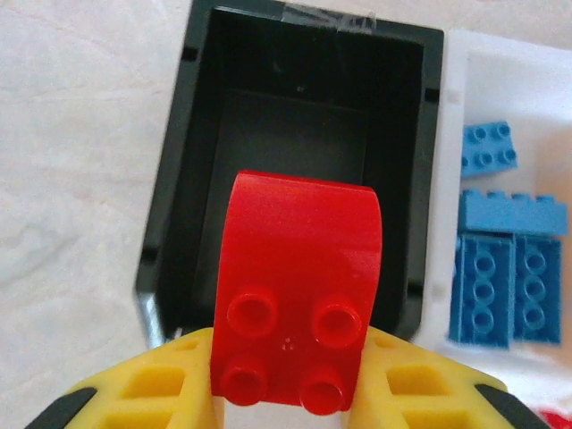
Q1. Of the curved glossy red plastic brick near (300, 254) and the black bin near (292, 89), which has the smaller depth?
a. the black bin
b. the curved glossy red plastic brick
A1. b

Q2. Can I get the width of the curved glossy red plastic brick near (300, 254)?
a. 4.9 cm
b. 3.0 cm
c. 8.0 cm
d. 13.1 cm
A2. b

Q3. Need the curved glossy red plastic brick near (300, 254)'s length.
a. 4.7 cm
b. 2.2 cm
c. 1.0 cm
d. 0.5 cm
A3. a

